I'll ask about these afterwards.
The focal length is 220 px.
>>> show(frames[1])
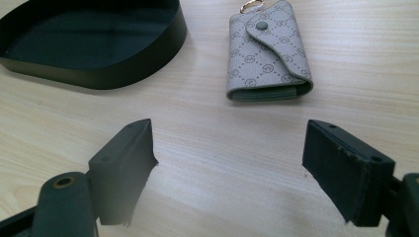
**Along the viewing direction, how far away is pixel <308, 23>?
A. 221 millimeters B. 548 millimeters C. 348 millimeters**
A. 221 millimeters

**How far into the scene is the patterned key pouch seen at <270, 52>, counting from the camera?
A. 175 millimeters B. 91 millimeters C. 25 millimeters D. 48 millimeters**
A. 175 millimeters

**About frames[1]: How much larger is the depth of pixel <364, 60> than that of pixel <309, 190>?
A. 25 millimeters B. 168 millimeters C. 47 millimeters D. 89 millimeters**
C. 47 millimeters

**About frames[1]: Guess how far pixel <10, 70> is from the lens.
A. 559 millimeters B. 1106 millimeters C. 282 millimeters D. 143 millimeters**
C. 282 millimeters

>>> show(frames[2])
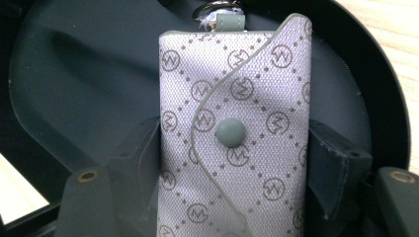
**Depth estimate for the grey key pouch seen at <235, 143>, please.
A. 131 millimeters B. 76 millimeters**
B. 76 millimeters

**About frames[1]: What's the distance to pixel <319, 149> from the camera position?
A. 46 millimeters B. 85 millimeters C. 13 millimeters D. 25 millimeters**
B. 85 millimeters

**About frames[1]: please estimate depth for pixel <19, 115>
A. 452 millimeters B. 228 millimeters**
B. 228 millimeters

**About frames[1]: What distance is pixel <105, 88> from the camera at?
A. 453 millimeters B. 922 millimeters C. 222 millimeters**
C. 222 millimeters

